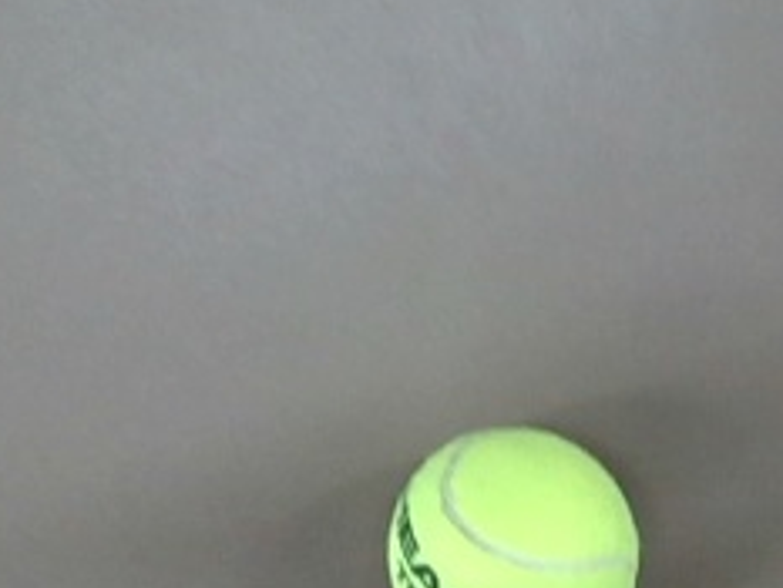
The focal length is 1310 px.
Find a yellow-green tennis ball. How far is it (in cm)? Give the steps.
Position in the image: (512, 535)
Endpoints: (391, 556), (636, 556)
Size in pixels = 636 − 391 = 245 px
Real size ≈ 6.2 cm
Distance = focal length × real size / size in pixels = 1310 × 6.2 / 245 = 33.2 cm
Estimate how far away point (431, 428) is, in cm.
37.4
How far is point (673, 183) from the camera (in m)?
0.365
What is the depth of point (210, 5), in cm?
36.4
